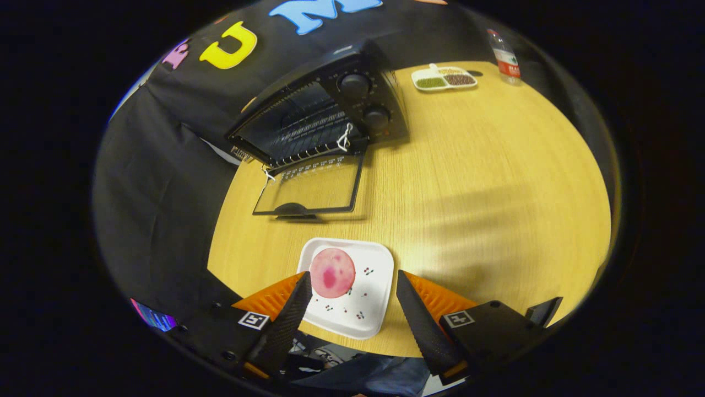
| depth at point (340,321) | 8 in. |
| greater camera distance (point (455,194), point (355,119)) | Point (355,119). |
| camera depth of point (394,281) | 8 in. |
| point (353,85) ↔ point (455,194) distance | 8 in. |
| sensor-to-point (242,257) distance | 15 in. |
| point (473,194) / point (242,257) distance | 20 in. |
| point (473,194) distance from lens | 8 in. |
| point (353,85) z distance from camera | 6 in. |
